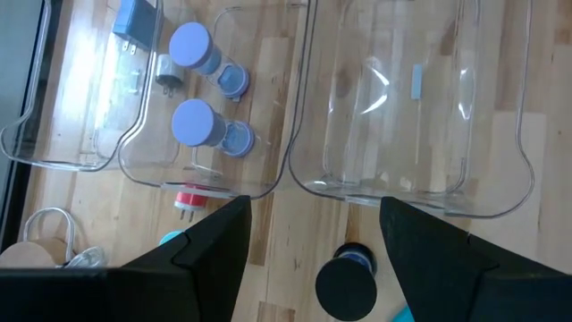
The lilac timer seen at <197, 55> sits 0.223 m from the gripper's fingertips.
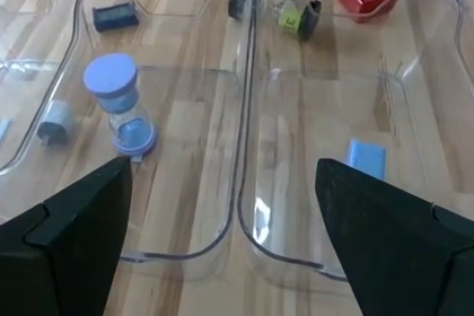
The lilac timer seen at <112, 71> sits 0.214 m from the gripper's fingertips.
